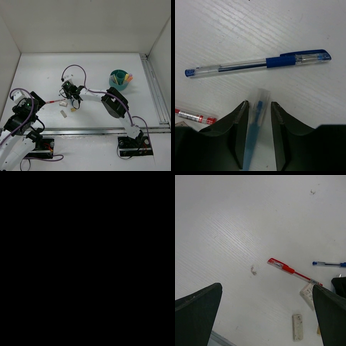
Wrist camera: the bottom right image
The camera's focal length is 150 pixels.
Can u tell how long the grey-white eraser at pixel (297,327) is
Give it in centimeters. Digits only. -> 5.6
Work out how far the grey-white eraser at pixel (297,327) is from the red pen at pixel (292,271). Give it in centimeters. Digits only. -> 12.3
